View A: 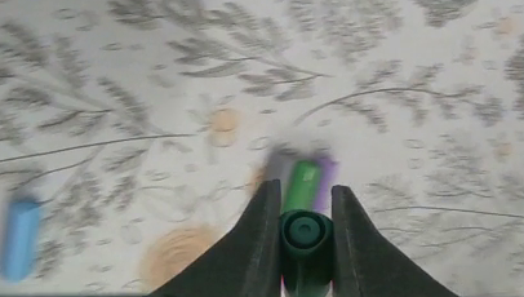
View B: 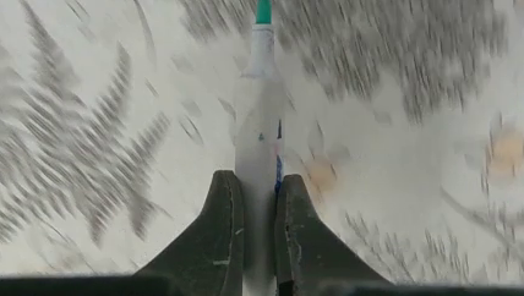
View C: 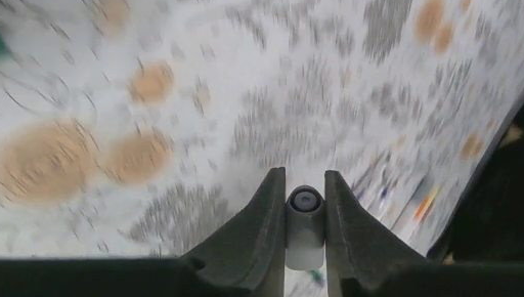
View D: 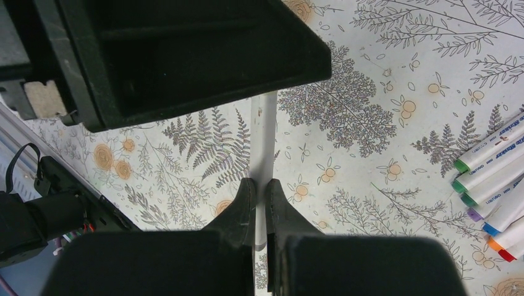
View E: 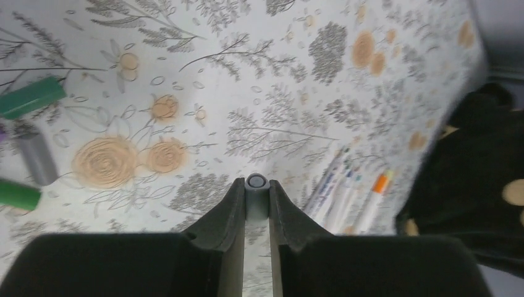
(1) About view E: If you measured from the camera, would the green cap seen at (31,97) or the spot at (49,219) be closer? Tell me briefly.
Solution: the green cap seen at (31,97)
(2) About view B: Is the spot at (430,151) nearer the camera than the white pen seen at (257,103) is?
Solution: no
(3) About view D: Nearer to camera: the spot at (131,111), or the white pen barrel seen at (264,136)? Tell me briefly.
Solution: The spot at (131,111) sits closer.
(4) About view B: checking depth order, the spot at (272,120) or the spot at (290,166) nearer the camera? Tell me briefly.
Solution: The spot at (272,120), I think.
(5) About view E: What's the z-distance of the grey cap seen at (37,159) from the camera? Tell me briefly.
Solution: Approximately 15.9cm.
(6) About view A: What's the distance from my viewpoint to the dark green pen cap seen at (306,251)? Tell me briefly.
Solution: The dark green pen cap seen at (306,251) sits about 11.8cm away.
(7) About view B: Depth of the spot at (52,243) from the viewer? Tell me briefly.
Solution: It's 21.4cm away.
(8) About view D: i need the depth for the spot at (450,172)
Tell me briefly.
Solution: The depth is 23.8cm.
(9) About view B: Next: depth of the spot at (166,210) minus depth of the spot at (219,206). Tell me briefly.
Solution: By about 8.4cm.
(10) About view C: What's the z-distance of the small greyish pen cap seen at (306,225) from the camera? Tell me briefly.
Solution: Its depth is about 13.0cm.
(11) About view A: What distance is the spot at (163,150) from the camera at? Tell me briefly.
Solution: The camera is 24.9cm from the spot at (163,150).
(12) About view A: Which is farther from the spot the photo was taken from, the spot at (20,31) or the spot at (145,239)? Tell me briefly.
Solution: It would be the spot at (145,239).
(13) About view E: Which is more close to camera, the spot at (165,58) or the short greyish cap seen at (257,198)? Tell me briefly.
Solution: That would be the short greyish cap seen at (257,198).
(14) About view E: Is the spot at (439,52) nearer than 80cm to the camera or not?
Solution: yes
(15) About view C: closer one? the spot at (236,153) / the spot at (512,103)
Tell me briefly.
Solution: the spot at (236,153)
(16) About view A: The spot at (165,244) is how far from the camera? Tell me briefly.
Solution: I'd say 26.0cm.
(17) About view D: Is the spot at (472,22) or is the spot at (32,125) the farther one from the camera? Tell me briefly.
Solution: That's the spot at (32,125).
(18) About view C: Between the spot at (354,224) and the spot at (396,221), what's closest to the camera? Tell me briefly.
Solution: The closer one is the spot at (354,224).
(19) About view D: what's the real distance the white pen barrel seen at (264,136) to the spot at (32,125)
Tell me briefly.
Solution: Somewhere around 49.2cm.
